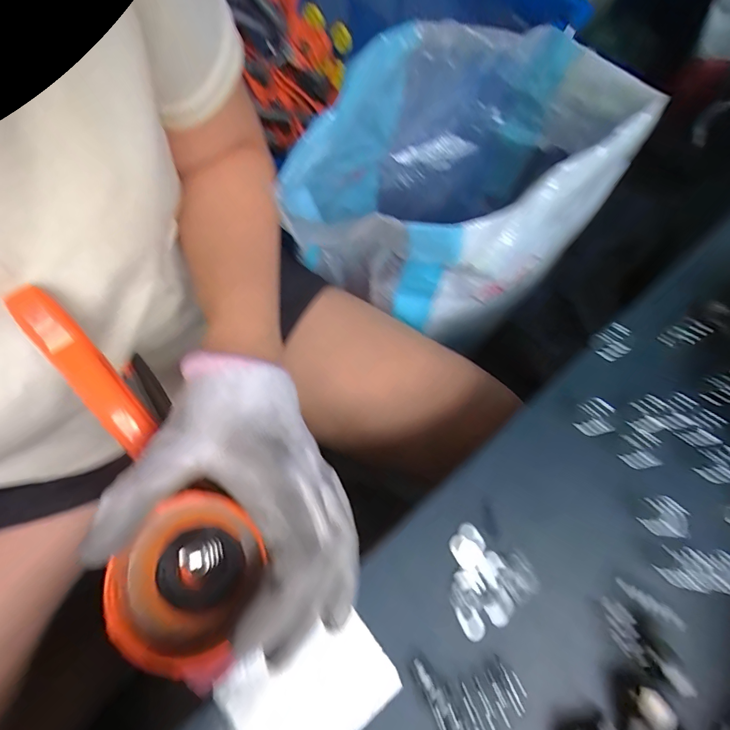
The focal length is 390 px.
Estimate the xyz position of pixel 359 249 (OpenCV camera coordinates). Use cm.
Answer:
(-0.6, -12.5, 42.2)

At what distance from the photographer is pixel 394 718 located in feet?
0.646

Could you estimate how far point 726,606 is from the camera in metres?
0.221

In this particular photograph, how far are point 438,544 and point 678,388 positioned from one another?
0.185 metres

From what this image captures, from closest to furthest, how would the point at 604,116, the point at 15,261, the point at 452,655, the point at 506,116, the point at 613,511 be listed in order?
the point at 15,261, the point at 452,655, the point at 613,511, the point at 604,116, the point at 506,116

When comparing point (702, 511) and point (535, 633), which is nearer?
point (535, 633)

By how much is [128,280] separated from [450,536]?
24.5 centimetres

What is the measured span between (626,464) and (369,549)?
170 mm

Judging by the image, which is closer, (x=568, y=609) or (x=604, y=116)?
(x=568, y=609)

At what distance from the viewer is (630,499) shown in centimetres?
24.2

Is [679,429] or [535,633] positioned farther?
[679,429]

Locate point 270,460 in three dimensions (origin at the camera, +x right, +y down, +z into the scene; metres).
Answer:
(-0.043, 0.043, 0.177)

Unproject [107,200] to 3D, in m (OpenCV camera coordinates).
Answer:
(-0.127, -0.081, 0.193)

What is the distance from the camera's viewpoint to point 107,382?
199 millimetres

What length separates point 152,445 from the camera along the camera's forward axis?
17.8 cm

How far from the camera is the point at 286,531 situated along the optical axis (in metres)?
0.161

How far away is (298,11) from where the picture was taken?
0.853 metres

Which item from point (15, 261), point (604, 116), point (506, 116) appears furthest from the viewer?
point (506, 116)

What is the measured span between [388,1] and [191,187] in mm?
815

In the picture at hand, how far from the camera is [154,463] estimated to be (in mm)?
172

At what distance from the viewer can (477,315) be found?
42.0 centimetres

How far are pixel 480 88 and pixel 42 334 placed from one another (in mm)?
462

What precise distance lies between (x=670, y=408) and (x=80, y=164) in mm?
352
